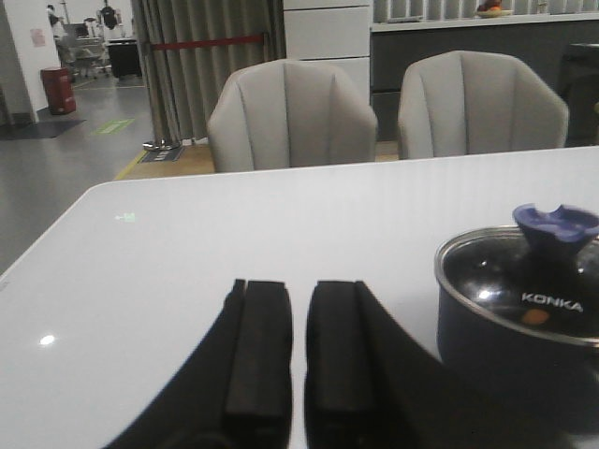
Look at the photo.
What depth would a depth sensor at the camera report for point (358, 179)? Approximately 84.5 centimetres.
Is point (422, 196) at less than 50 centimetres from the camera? No.
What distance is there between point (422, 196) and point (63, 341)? Approximately 54.1 centimetres.
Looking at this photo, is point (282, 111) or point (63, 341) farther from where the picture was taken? Point (282, 111).
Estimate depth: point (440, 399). Approximately 7.5 centimetres.
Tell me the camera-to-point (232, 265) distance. Approximately 58.1 centimetres.
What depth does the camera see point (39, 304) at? Approximately 52.0 centimetres.
